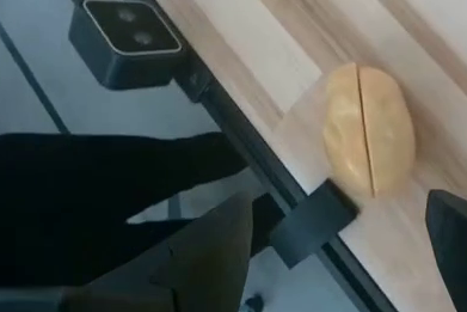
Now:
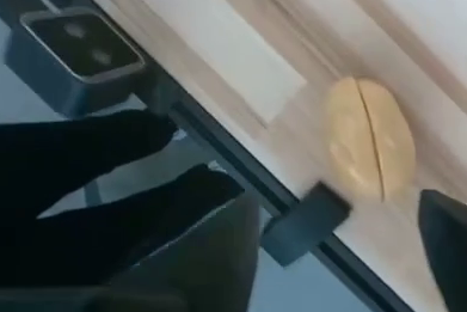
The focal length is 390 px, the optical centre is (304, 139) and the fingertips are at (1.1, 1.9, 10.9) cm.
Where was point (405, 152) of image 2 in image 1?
[403, 142]
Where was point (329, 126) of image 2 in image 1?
[326, 111]
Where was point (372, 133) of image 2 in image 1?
[362, 116]
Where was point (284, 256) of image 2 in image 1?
[290, 256]
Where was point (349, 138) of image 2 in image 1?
[340, 119]
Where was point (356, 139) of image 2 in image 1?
[345, 121]
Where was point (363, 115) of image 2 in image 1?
[356, 98]
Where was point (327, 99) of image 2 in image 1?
[327, 84]
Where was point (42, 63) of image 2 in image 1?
[92, 38]
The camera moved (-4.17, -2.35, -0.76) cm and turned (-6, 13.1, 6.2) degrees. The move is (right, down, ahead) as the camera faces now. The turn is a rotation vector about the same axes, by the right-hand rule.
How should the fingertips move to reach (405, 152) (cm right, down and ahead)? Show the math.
Same point in image 1: (403, 142)
Lens distortion: small
Corrected for the turn = (403, 142) rotated by (6, -13.1, -6.2) degrees = (310, 96)
Disparity in x = 310 − 405 = -95 px
Pixels from centre = 310 − 304 = 6 px
Depth = (focal length × move right − pixels from centre × move ahead) ÷ disparity = (390 × (-4.17) − 6 × (-0.76)) ÷ (-95) = (-1626.3 − (-4.56)) ÷ (-95) = -1621.74 ÷ (-95) = 17.1 cm
Right of the camera = (x − centre x) × depth ÷ focal length = (405 − 304) × 17.1 ÷ 390 = 4.4 cm
Down from the camera = (y − centre y) × depth ÷ focal length = (152 − 139) × 17.1 ÷ 390 = 0.6 cm
From the fingertips = (right, down, depth) − fingertips = (4.4, 0.6, 17.1) − (1.1, 1.9, 10.9) = (3.3, -1.3, 6.2) cm
Is that point where the fingertips would close? no
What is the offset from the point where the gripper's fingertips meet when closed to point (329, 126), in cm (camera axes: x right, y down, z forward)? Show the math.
Same point in image 1: (326, 111)
Lens distortion: small
Corrected for the turn = (326, 111) rotated by (6, -13.1, -6.2) degrees = (230, 71)
Disparity in x = 230 − 329 = -99 px
Pixels from centre = 230 − 304 = -74 px
Depth = (focal length × move right − pixels from centre × move ahead) ÷ disparity = (390 × (-4.17) − (-74) × (-0.76)) ÷ (-99) = (-1626.3 − 56.24) ÷ (-99) = -1682.54 ÷ (-99) = 17.0 cm
Right of the camera = (x − centre x) × depth ÷ focal length = (329 − 304) × 17.0 ÷ 390 = 1.1 cm
Down from the camera = (y − centre y) × depth ÷ focal length = (126 − 139) × 17.0 ÷ 390 = -0.6 cm
From the fingertips = (right, down, depth) − fingertips = (1.1, -0.6, 17.0) − (1.1, 1.9, 10.9) = (0.0, -2.5, 6.1) cm
Is that point where the fingertips would close? no
